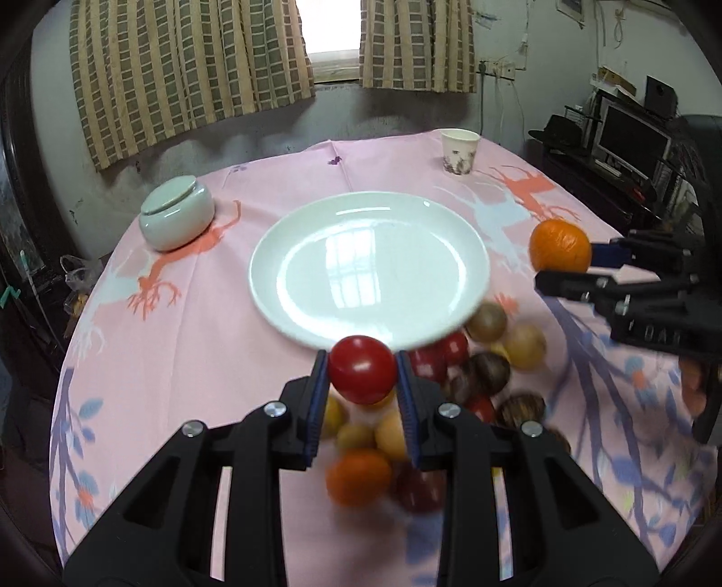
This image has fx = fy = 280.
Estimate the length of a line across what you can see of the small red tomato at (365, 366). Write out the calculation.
Actual size ≈ 2.8 cm
Edge pixels: (339, 393), (386, 346)
Size in pixels = √((386 − 339)² + (393 − 346)²) = 66 px
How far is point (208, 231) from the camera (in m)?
0.395
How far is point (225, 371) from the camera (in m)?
0.228
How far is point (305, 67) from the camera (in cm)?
72.0
